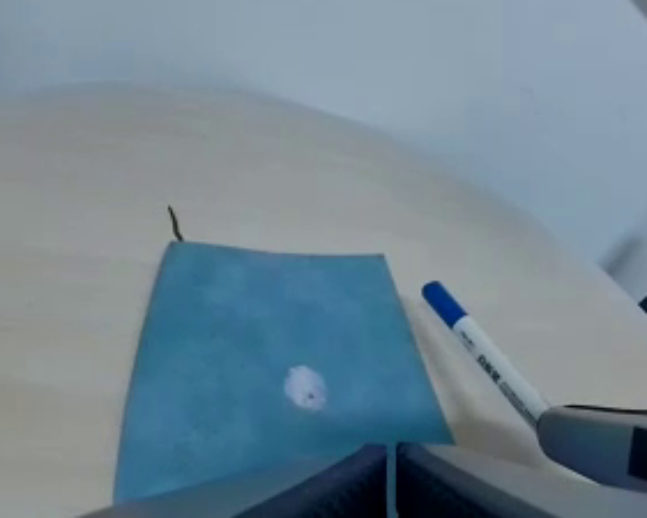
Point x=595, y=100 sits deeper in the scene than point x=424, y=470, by 63 centimetres.
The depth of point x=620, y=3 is 56 centimetres.
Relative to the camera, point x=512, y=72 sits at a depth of 68 centimetres.
